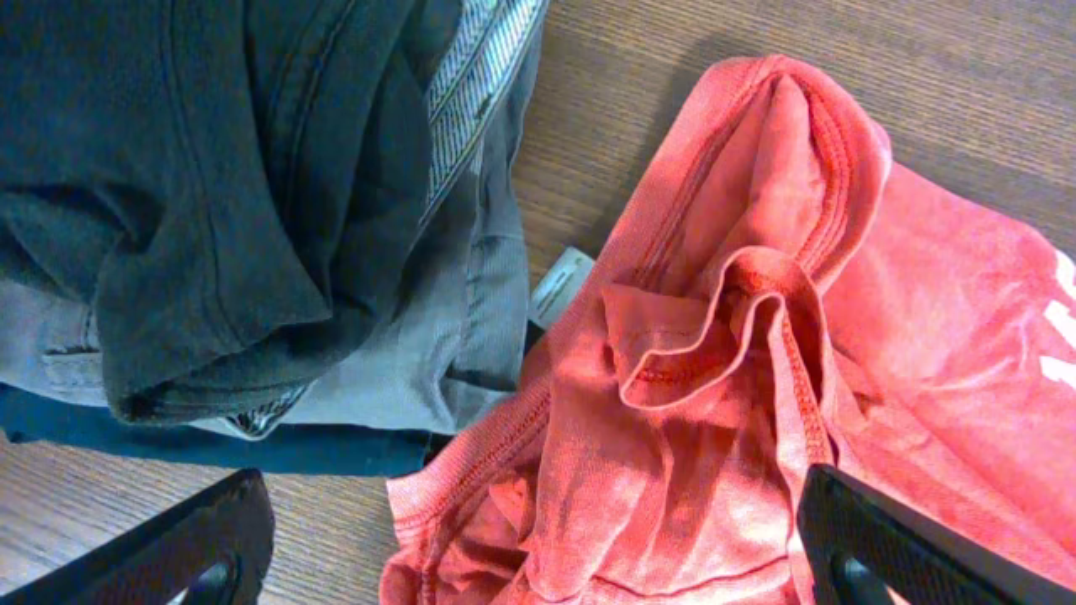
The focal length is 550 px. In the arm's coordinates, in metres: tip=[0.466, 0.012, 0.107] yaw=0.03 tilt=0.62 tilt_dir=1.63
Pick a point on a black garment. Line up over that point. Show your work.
Black garment: at (214, 131)
Where the gripper would land: (540, 453)
Gap right in the image ~ -0.087 m
Gap up in the image ~ 0.087 m
Image right, in the arm's axes = (cos(yaw), sin(yaw)) = (cos(0.03), sin(0.03)) = (1.000, 0.030)
Image up, in the arm's axes = (-sin(yaw), cos(yaw)) = (-0.030, 1.000)
Move = gap right * image right + gap up * image up = -0.087 * (1.000, 0.030) + 0.087 * (-0.030, 1.000) = (-0.090, 0.084) m
New position = tip + move = (0.466, 0.012) + (-0.090, 0.084) = (0.376, 0.096) m
Length of the move = sqrt((-0.090)**2 + 0.084**2) = 0.123 m
Lined up before the move (within 0.02 m)? 0.123 >= 0.02, so no
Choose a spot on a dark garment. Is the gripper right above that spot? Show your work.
Dark garment: at (372, 452)
Where the gripper would land: (540, 453)
Gap right in the image ~ -0.056 m
Gap up in the image ~ -0.002 m
Image right, in the arm's axes = (cos(yaw), sin(yaw)) = (cos(0.03), sin(0.03)) = (1.000, 0.030)
Image up, in the arm's axes = (-sin(yaw), cos(yaw)) = (-0.030, 1.000)
Move = gap right * image right + gap up * image up = -0.056 * (1.000, 0.030) + (-0.002) * (-0.030, 1.000) = (-0.056, -0.004) m
New position = tip + move = (0.466, 0.012) + (-0.056, -0.004) = (0.410, 0.008) m
Length of the move = sqrt((-0.056)**2 + (-0.004)**2) = 0.056 m
Lined up (within 0.02 m)? 0.056 >= 0.02, so no
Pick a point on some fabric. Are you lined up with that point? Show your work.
Fabric: at (816, 318)
Where the gripper would land: (540, 453)
Gap right in the image ~ 0.081 m
Gap up in the image ~ 0.041 m
Image right, in the arm's axes = (cos(yaw), sin(yaw)) = (cos(0.03), sin(0.03)) = (1.000, 0.030)
Image up, in the arm's axes = (-sin(yaw), cos(yaw)) = (-0.030, 1.000)
Move = gap right * image right + gap up * image up = 0.081 * (1.000, 0.030) + 0.041 * (-0.030, 1.000) = (0.080, 0.043) m
New position = tip + move = (0.466, 0.012) + (0.080, 0.043) = (0.546, 0.055) m
Length of the move = sqrt(0.080**2 + 0.043**2) = 0.091 m
Lined up (within 0.02 m)? 0.091 >= 0.02, so no
